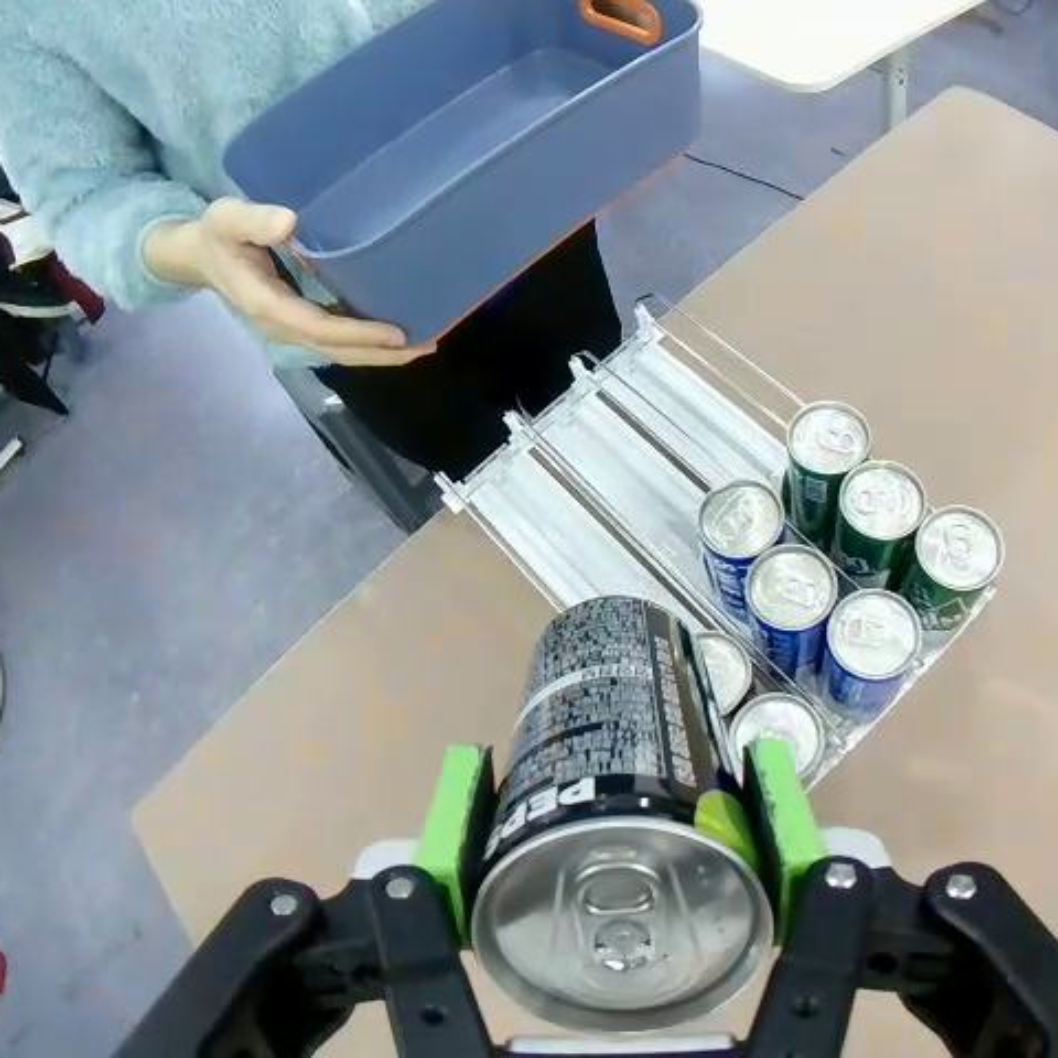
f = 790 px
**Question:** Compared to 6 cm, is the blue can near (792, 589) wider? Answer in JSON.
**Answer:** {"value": false}

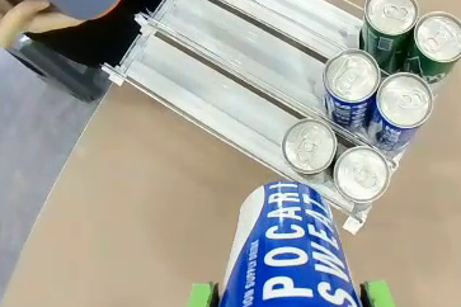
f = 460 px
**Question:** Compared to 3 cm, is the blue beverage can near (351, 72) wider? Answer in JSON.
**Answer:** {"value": true}

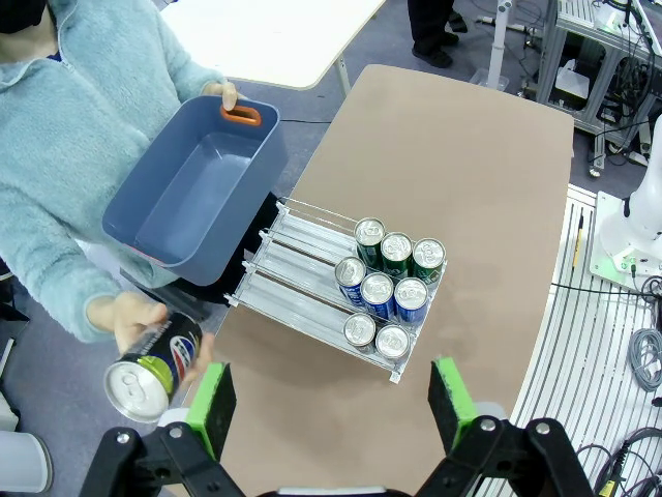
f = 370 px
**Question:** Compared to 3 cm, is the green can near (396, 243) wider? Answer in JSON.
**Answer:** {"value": true}

